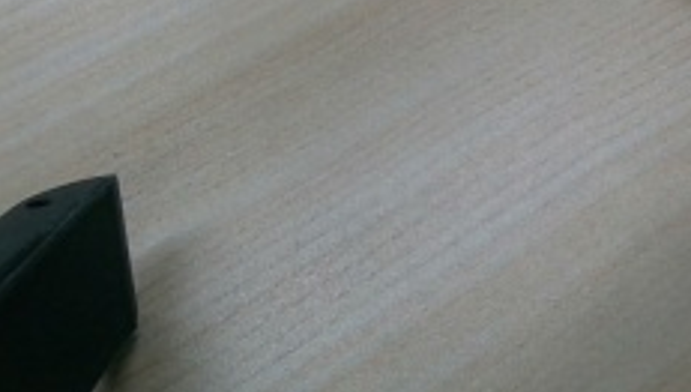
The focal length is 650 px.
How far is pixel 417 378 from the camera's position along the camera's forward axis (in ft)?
0.331

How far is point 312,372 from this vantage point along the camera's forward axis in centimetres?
10.2

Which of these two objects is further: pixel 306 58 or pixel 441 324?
pixel 306 58

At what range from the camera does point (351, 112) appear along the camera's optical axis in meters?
0.120

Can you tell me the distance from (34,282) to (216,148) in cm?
5.3

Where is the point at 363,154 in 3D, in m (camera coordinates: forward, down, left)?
(0.116, -0.008, -0.003)

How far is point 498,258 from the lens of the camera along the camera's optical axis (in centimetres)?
10.7

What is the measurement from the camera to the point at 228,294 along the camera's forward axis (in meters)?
0.108

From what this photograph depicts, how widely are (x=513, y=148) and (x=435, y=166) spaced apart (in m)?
0.015

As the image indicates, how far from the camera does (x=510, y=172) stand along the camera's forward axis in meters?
0.114

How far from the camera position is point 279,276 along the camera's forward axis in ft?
0.355

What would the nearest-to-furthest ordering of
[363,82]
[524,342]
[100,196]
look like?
[100,196], [524,342], [363,82]

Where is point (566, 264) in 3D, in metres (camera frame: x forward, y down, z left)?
(0.106, 0.011, -0.037)

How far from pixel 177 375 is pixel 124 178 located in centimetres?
3.6

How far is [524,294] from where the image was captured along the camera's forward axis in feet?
0.344

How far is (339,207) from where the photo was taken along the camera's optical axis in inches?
4.43

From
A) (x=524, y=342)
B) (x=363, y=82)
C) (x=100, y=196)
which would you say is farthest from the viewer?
(x=363, y=82)

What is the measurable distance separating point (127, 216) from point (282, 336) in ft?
0.111

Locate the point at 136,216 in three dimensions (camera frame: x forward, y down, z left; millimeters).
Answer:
(114, 3, 35)

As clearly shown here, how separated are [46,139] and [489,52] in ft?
0.275

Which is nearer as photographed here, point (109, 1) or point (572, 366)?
point (572, 366)

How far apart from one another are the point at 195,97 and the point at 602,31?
81 millimetres
